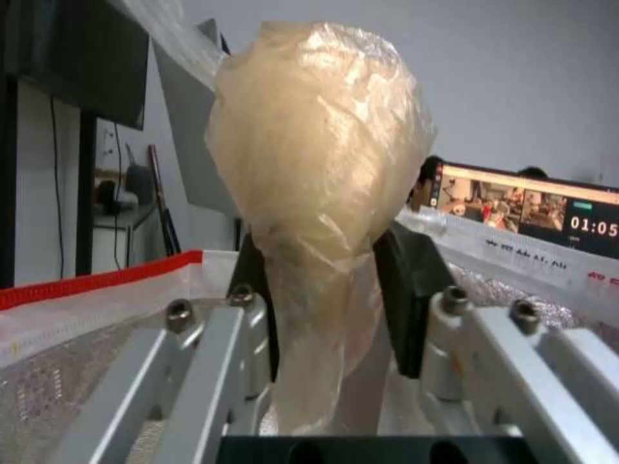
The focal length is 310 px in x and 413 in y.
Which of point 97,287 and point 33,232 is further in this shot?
point 33,232

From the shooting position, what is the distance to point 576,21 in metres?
3.221

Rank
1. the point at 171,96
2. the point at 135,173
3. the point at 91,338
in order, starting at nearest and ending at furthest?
the point at 91,338, the point at 171,96, the point at 135,173

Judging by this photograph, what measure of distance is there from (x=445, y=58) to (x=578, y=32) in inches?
60.98

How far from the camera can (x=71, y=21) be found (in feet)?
2.451

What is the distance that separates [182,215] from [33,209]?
5.788ft

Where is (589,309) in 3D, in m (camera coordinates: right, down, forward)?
(0.139, 0.029, 0.157)

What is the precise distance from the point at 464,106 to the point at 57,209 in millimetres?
3254

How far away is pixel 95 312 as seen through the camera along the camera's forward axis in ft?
0.651

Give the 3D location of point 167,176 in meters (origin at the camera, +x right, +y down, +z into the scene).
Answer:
(-1.189, -0.347, 2.581)

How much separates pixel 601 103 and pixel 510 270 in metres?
4.492

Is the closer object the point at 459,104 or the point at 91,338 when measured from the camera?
the point at 91,338

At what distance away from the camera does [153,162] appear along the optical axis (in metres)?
2.423

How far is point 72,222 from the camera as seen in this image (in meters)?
1.131

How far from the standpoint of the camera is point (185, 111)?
5.169 feet

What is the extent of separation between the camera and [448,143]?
3121 mm

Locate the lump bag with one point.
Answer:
[319, 168]

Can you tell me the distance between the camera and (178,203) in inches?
103.75
